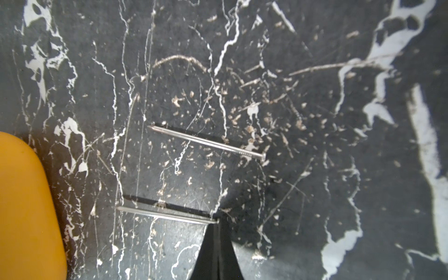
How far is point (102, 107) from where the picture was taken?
0.359ft

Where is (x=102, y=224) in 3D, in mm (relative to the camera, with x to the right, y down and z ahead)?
(-89, 60, 122)

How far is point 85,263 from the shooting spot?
0.431 ft

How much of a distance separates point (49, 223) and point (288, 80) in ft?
0.633

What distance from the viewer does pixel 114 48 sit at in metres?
0.102

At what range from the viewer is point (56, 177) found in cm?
12.8

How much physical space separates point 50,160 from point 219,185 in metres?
0.140

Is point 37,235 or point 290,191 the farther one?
point 37,235

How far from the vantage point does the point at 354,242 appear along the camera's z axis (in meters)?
0.083

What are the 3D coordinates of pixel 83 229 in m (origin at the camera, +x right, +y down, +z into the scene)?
(-0.109, 0.067, 0.127)

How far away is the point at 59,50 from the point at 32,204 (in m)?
0.105

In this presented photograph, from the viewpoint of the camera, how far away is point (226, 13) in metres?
0.085

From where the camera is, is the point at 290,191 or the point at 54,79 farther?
the point at 54,79

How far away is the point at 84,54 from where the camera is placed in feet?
0.355

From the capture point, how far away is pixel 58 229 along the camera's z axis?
5.04 inches

